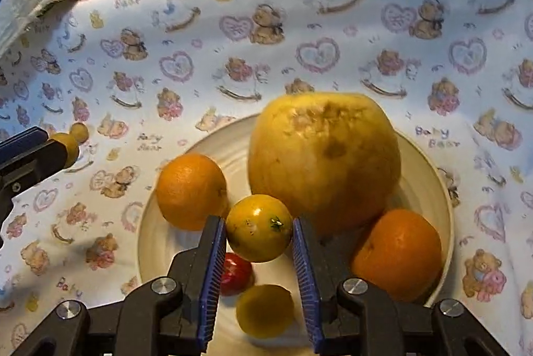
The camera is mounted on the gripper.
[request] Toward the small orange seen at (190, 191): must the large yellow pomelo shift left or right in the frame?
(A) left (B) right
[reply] A
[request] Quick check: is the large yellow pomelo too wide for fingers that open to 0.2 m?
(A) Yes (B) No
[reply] B
